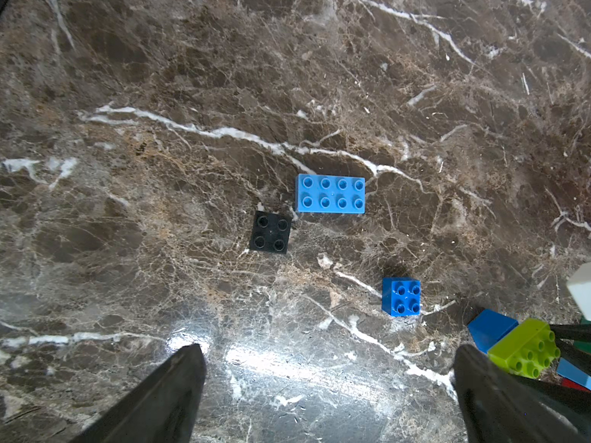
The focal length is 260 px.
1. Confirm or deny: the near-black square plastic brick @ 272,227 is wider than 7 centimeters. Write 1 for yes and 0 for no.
0
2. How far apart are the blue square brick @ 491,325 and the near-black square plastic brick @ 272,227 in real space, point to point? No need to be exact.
about 25 centimeters
